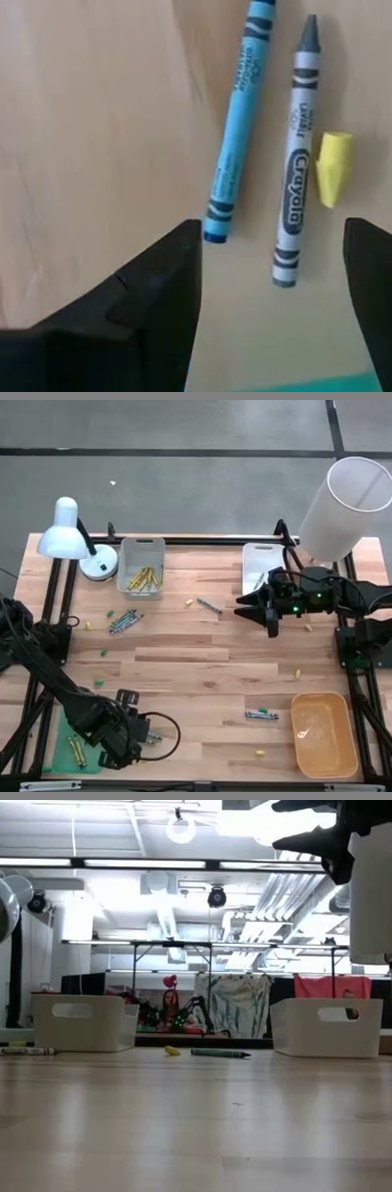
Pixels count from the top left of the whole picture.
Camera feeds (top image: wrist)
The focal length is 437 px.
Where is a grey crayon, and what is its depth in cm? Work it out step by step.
Location: (295, 156)
Endpoints: (283, 287), (312, 16)
Apparent size = √((312 − 283)² + (287 − 16)²) = 273 px
True size ≈ 9.3 cm
Depth = focal length × true size ÷ apparent size = 437 × 9.3 ÷ 273 = 14.9 cm
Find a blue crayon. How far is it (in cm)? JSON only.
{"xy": [238, 109], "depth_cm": 14.3}
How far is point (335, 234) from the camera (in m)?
0.155
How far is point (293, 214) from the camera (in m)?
0.148
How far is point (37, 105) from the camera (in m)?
0.148
